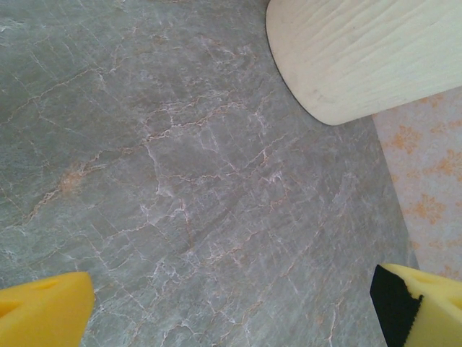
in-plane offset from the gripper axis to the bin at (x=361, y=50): Right by 0.140 meters, up by 0.060 meters.
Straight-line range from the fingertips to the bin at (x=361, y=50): 0.307 meters.
